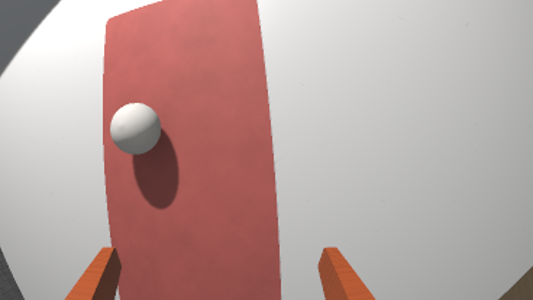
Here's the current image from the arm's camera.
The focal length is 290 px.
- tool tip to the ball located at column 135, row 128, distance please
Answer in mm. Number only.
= 205
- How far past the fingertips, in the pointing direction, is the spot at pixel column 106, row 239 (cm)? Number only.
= 17.9
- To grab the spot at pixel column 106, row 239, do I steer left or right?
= left
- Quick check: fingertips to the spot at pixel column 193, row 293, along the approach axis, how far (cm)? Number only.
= 11.9
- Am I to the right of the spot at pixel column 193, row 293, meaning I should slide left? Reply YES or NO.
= YES
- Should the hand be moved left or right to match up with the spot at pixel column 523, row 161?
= right
